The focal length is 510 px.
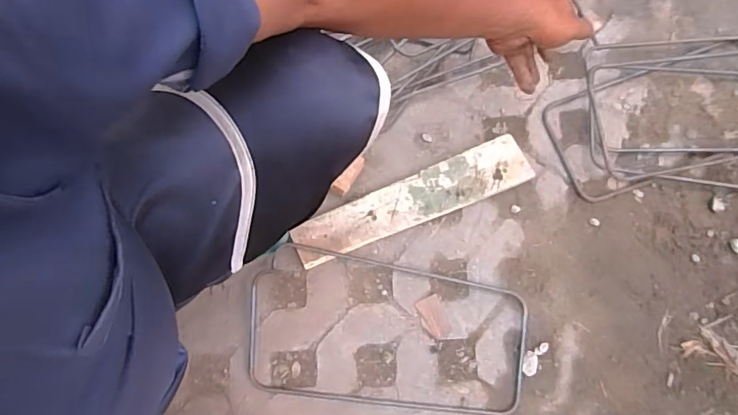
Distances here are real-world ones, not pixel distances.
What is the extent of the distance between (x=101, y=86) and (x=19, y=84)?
0.125ft

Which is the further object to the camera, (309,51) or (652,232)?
(652,232)

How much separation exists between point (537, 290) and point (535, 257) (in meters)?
0.046

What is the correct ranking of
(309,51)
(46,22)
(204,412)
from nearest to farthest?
1. (46,22)
2. (309,51)
3. (204,412)

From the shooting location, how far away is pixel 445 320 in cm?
68.4

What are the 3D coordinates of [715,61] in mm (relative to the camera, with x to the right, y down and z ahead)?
(521, -219, 769)

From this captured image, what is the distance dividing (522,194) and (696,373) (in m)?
0.328

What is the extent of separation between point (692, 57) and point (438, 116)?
38.2 centimetres

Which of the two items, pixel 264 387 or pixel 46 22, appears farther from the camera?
pixel 264 387

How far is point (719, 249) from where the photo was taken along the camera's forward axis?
2.369 feet

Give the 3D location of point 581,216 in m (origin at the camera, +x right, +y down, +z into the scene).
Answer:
(0.304, 0.013, 0.728)

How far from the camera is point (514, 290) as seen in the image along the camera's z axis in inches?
27.42

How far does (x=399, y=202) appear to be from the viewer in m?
0.705

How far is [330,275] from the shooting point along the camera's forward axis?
0.700 meters

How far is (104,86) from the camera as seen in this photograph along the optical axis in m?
0.223

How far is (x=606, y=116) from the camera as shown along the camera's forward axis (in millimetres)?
760

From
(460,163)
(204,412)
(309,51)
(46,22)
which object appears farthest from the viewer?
(460,163)

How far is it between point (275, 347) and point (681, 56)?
72.5 cm

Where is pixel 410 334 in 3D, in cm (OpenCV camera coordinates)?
(5.6, 17.1, 68.0)

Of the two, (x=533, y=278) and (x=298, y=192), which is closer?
(x=298, y=192)

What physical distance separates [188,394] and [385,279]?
299 millimetres

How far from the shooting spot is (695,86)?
0.770 m

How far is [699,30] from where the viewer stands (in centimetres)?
79.7
